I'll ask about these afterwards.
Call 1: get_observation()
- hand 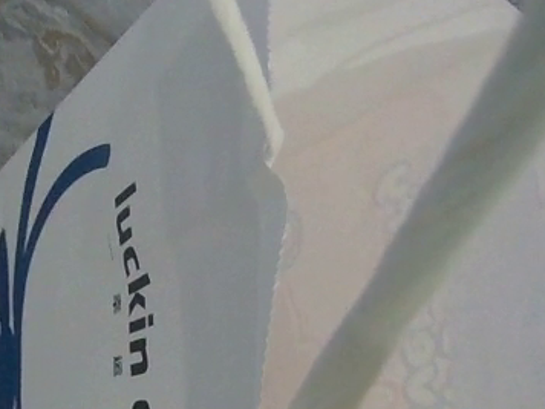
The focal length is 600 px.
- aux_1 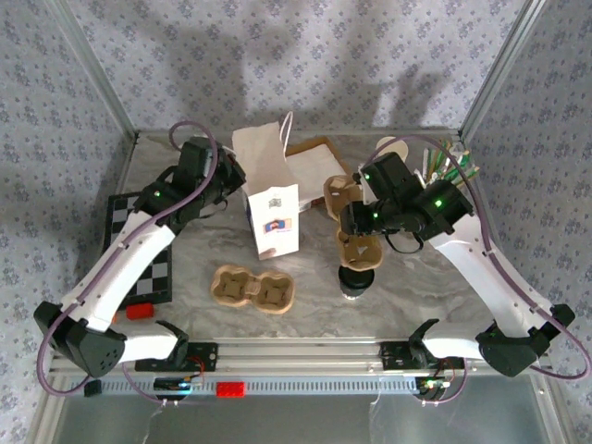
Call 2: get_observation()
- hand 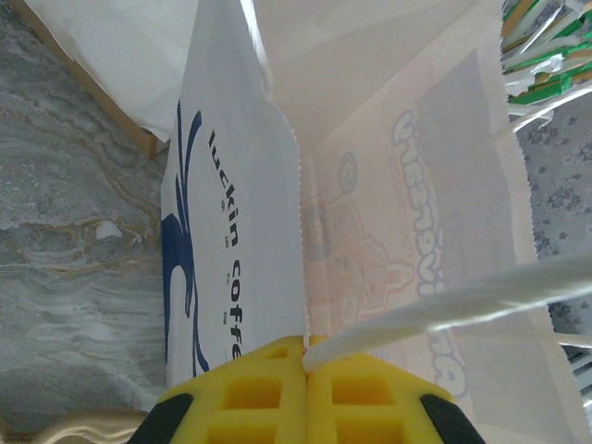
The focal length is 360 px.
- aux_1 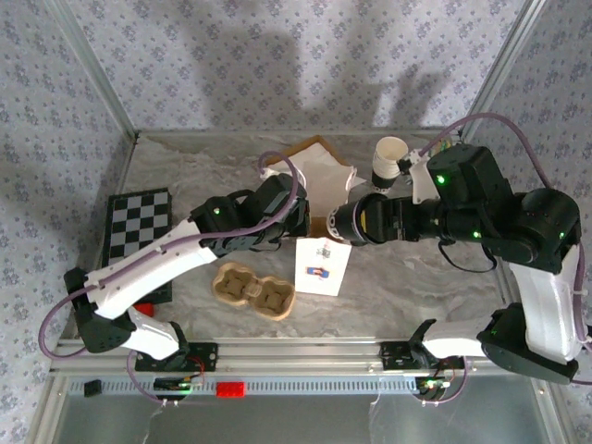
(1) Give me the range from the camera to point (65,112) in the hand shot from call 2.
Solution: About 347 mm.
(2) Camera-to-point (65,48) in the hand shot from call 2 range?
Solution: Depth: 325 mm.
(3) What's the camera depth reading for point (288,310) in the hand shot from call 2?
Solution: About 94 mm from the camera.
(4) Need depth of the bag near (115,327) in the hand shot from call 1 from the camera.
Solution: About 152 mm.
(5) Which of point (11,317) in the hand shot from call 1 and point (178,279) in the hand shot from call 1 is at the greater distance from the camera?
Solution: Point (11,317) in the hand shot from call 1 is farther.
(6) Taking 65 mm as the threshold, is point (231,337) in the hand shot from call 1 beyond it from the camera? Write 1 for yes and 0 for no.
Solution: 1
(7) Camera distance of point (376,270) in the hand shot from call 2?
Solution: 234 mm from the camera.
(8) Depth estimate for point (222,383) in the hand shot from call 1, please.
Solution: About 113 mm.
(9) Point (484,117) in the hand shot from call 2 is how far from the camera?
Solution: 161 mm.
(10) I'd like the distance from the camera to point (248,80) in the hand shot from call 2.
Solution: About 118 mm from the camera.
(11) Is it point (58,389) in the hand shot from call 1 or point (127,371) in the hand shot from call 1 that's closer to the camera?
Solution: Point (127,371) in the hand shot from call 1 is the nearer one.
